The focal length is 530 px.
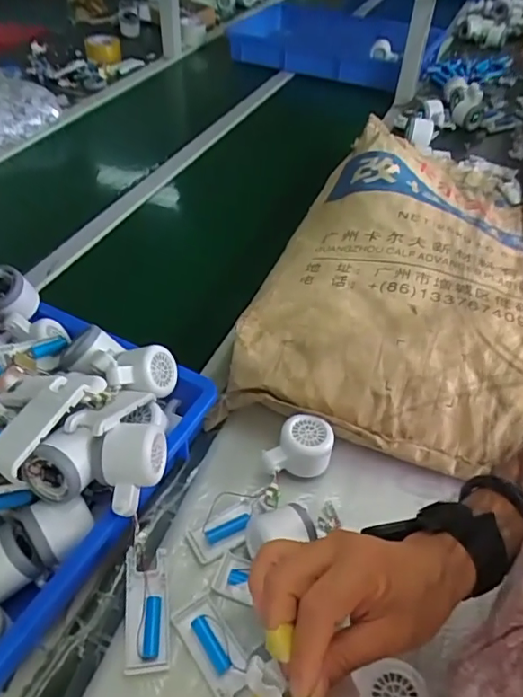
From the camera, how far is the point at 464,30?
7.428 feet

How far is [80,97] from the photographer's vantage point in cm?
134.5

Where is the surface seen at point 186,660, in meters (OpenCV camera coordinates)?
(-0.067, 0.277, 0.474)

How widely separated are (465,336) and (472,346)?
14mm

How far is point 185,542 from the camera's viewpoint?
544mm

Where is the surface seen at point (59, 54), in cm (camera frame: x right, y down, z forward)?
(-57.9, -84.4, 153.1)

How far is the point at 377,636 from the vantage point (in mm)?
282

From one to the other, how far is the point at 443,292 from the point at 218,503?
35.7 centimetres

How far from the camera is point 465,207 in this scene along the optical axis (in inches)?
37.11

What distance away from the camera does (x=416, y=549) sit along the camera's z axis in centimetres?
31.9

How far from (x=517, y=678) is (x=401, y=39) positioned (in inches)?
83.58

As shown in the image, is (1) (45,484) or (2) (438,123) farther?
(2) (438,123)

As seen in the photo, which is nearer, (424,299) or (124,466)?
(124,466)

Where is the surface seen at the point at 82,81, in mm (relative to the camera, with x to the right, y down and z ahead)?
(-452, -674, 1346)

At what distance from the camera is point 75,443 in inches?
18.97

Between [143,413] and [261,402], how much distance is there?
137 millimetres

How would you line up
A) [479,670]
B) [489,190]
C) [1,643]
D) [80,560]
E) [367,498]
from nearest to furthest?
1. [479,670]
2. [1,643]
3. [80,560]
4. [367,498]
5. [489,190]

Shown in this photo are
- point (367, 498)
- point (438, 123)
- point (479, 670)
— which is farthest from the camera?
point (438, 123)

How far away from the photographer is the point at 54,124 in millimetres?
1137

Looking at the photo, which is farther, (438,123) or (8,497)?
(438,123)

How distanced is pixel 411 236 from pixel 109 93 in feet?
3.37

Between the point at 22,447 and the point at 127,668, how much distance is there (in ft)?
0.70

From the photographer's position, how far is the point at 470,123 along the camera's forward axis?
1353 mm
